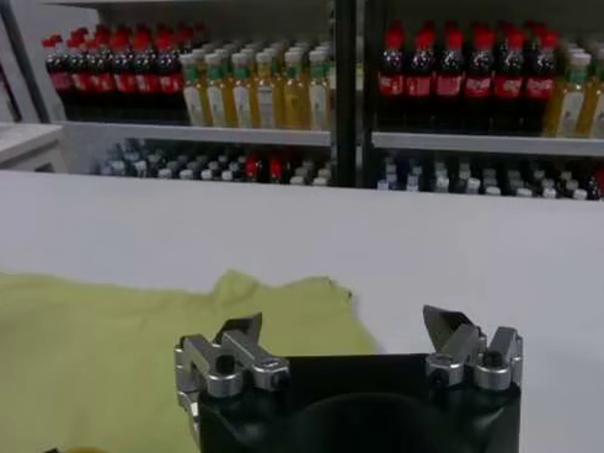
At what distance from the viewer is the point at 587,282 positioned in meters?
0.403

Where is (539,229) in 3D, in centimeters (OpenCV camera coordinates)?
(30.2, 0.4, 49.3)

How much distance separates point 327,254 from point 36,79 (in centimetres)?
203.2

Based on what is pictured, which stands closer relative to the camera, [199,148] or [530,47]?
[530,47]

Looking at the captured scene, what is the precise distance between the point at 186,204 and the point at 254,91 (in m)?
0.609

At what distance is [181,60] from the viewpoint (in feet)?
3.719

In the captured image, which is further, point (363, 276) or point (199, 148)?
point (199, 148)

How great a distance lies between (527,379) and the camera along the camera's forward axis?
31.0 centimetres

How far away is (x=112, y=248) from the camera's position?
1.721 feet

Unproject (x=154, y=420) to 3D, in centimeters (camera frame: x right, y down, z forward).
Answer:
(-10.9, 14.4, 30.9)

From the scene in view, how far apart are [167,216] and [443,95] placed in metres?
0.743

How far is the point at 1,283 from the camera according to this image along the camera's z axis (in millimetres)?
472

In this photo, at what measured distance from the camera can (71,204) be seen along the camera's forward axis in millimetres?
636

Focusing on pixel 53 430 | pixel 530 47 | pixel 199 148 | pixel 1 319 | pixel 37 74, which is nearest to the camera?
pixel 53 430

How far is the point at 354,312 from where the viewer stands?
0.393 meters

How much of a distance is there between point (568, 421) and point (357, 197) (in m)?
0.386

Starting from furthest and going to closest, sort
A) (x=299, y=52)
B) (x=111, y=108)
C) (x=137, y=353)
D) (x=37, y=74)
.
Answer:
(x=37, y=74) → (x=111, y=108) → (x=299, y=52) → (x=137, y=353)

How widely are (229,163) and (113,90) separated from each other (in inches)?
14.95

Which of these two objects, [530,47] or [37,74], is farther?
[37,74]

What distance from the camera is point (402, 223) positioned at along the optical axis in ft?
1.731

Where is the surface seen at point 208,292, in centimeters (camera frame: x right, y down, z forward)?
(-9.7, 6.9, 43.5)

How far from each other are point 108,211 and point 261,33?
94.8cm

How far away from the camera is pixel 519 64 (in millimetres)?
914
